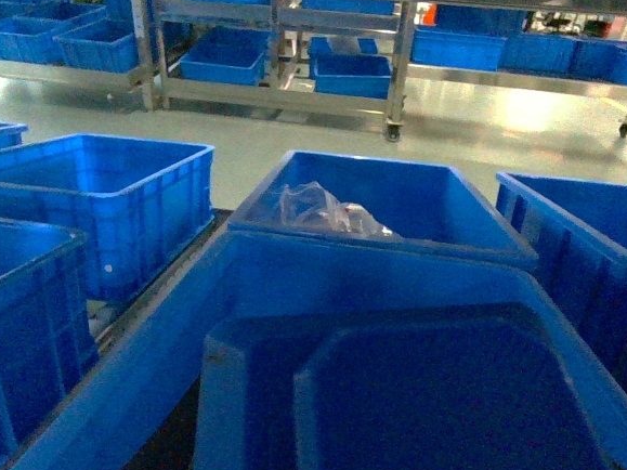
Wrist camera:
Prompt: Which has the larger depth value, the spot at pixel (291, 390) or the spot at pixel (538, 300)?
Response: the spot at pixel (538, 300)

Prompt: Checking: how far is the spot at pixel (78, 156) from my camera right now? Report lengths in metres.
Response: roughly 0.962 m

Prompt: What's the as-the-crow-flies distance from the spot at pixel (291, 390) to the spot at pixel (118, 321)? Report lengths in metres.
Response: roughly 0.581 m

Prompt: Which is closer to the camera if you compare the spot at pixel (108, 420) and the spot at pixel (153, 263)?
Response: the spot at pixel (108, 420)

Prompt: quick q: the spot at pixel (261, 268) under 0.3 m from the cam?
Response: no

